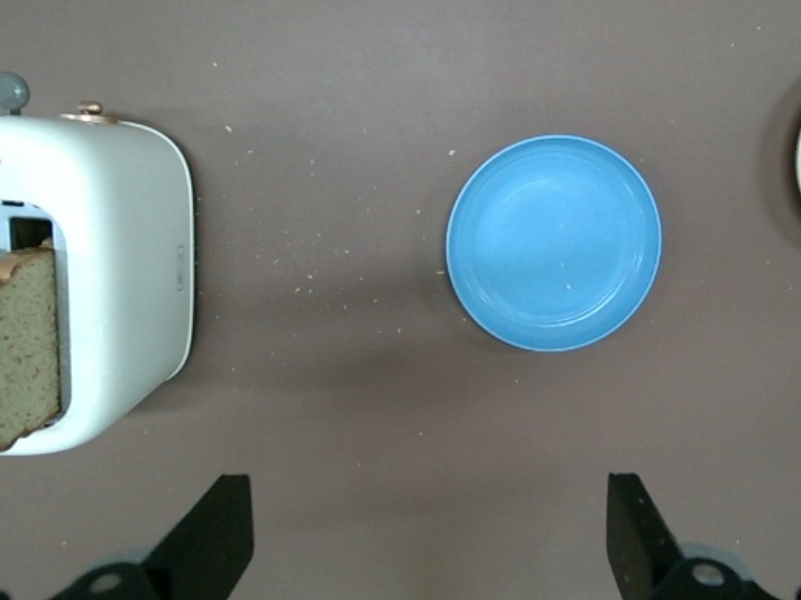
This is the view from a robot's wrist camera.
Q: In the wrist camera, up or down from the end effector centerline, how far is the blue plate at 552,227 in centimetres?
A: 5.6 cm up
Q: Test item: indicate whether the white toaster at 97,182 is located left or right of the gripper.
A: Left
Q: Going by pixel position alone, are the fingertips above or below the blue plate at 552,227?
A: Below
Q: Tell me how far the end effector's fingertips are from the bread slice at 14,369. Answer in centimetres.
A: 31.3 cm
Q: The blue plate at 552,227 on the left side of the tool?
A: Nope
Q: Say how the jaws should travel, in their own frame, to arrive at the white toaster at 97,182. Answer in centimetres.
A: 22.5 cm left, 9.1 cm up, 22.1 cm forward
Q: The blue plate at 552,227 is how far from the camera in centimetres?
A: 56.1 cm
